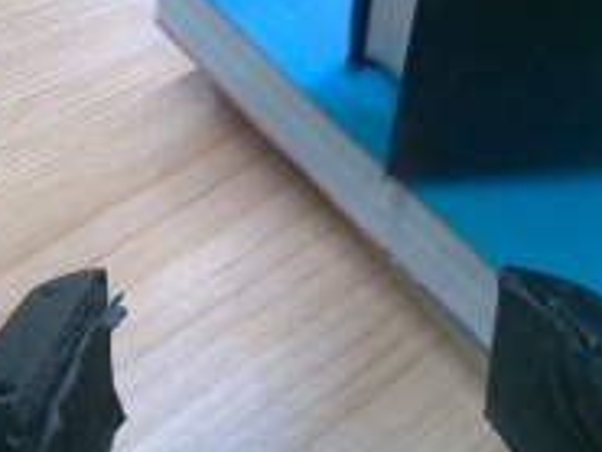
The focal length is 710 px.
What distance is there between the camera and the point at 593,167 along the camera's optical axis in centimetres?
14.4

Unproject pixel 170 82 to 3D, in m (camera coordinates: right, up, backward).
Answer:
(-0.036, 0.039, -0.196)

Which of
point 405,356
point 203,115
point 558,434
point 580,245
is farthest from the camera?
point 203,115

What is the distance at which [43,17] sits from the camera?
20.8 cm

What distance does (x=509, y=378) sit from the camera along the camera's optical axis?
0.095 meters

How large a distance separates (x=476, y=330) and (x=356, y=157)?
0.041 metres

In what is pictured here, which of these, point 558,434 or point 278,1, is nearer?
point 558,434

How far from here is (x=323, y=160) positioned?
153mm

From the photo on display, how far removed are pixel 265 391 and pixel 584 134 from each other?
0.263 feet

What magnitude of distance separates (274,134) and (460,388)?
2.74 inches

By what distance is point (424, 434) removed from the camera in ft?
0.483

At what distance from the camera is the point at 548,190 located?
0.140 meters

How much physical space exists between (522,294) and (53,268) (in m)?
0.110

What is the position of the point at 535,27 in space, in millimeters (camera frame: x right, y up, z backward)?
(39, 33, -126)

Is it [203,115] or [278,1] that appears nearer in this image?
[278,1]

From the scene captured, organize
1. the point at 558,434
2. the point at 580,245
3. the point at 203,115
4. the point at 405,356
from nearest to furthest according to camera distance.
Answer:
the point at 558,434, the point at 580,245, the point at 405,356, the point at 203,115

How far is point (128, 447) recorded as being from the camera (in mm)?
139

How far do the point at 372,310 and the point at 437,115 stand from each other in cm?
5.0

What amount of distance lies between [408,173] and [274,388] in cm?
5.3

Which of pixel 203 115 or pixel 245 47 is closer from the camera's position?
pixel 245 47

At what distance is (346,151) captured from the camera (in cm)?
14.6

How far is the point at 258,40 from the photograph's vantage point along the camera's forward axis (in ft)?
0.509

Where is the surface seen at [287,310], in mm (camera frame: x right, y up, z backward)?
(-3, -19, -160)
